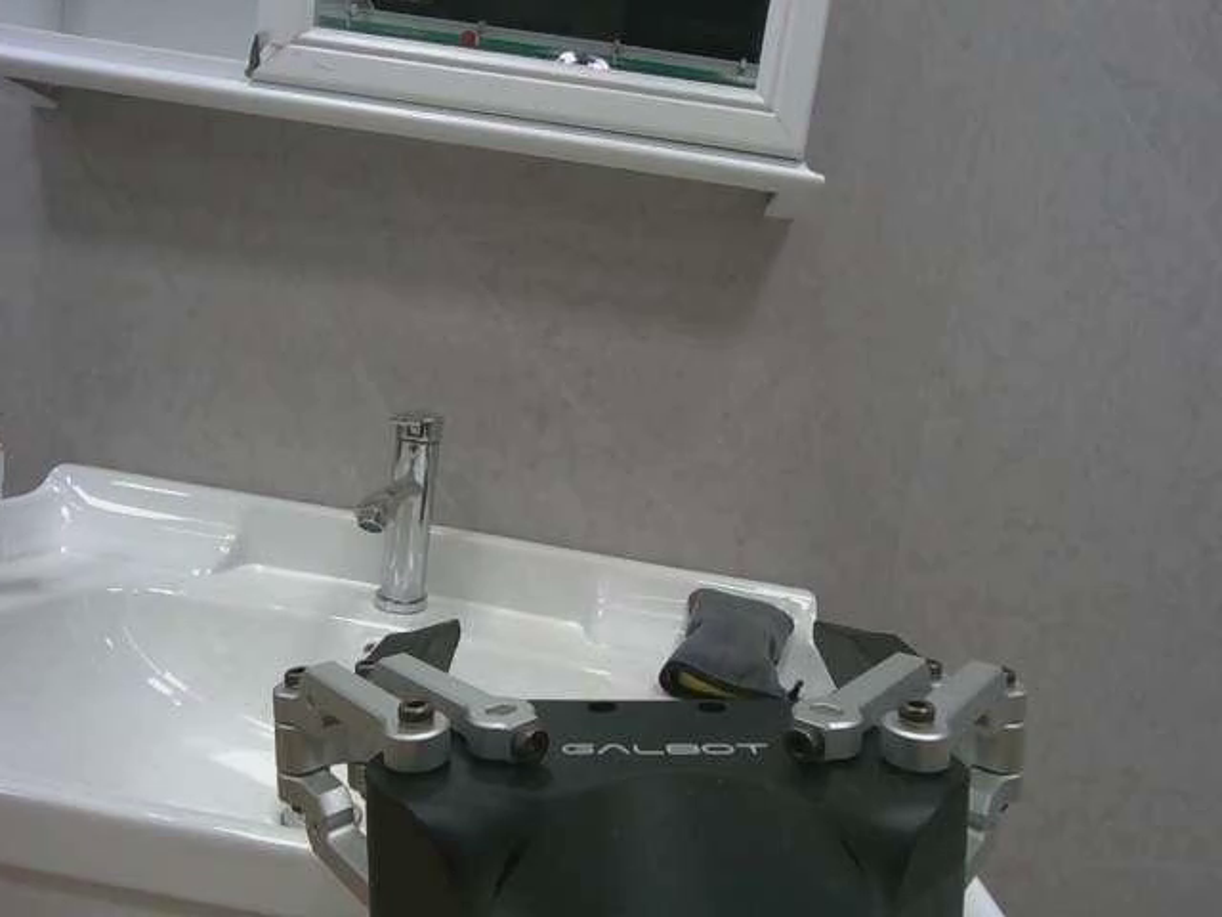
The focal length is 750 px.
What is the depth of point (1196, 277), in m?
0.716
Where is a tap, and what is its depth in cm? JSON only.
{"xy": [396, 511], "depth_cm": 62.8}
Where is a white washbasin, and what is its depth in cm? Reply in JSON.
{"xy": [159, 600], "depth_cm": 66.5}
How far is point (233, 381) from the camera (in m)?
0.778
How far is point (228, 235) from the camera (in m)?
0.761
